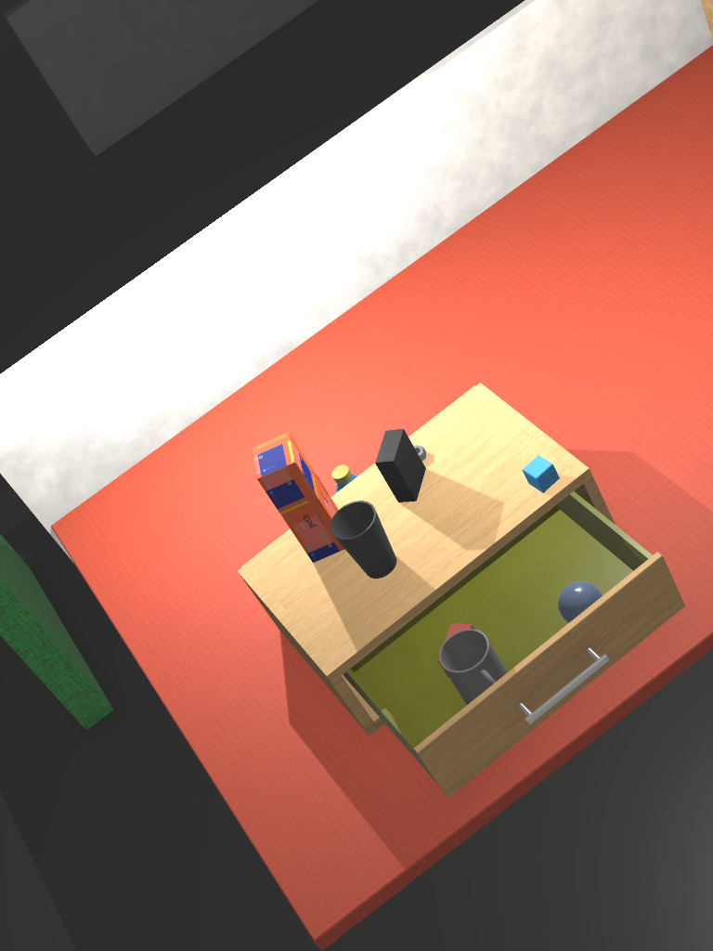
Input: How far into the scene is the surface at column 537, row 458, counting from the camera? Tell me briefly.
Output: About 8.3 ft from the camera.
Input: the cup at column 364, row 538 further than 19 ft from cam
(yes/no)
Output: no
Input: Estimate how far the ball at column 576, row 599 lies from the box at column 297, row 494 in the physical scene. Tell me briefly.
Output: Looks like 1.4 ft.
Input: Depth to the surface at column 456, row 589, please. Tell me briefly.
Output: 8.7 ft or so.
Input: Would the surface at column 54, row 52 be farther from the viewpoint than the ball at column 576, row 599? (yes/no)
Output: yes
